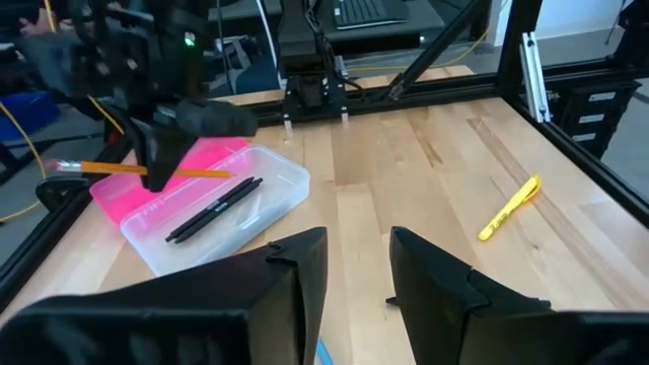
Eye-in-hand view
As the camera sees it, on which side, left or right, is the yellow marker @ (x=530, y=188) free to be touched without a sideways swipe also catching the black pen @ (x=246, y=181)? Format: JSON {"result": "right"}
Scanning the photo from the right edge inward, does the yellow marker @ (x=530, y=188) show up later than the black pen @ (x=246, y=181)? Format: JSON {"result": "no"}
